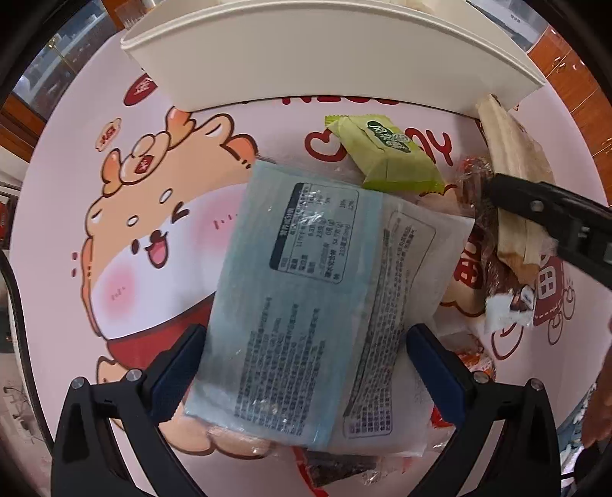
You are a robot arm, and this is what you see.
- what is distance of the spot at pixel x=199, y=310 to the camera
- roughly 0.125 m
- Give me the depth of the spot at pixel x=123, y=297.
- roughly 0.126 m
- How far away from the viewer does the spot at pixel x=216, y=354 sit?
- roughly 0.092 m
- how far away is the spot at pixel x=458, y=351 from the camera in this shot
- roughly 0.117 m
- How much more remote from the camera is the spot at pixel x=307, y=156 than the spot at pixel x=253, y=222?
- roughly 0.036 m
- Using depth, how far is the spot at pixel x=458, y=351 from the spot at pixel x=216, y=354?
- roughly 0.139 m
- Need depth of the spot at pixel x=209, y=172 from the camera.
- roughly 0.137 m
- Not the pixel distance, the real one: how far is the spot at pixel x=199, y=310 from the spot at pixel x=253, y=222?
- roughly 0.064 m
